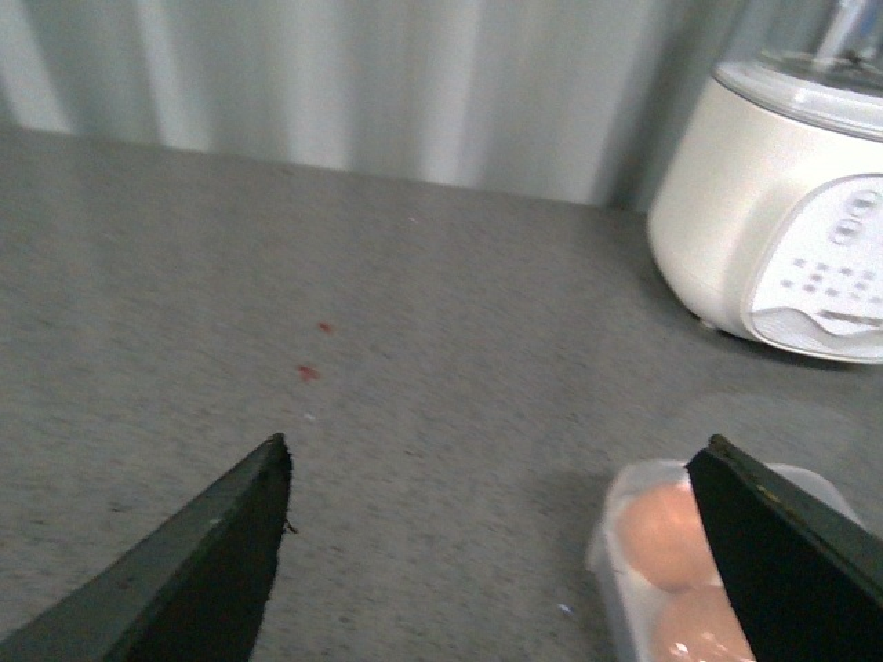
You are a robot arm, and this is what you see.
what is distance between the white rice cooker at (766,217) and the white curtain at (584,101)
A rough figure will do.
Around 268 mm.
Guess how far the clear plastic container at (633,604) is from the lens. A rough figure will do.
Its depth is about 202 mm.
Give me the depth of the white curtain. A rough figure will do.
Depth: 557 mm.
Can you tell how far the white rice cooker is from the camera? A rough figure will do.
355 mm or so.
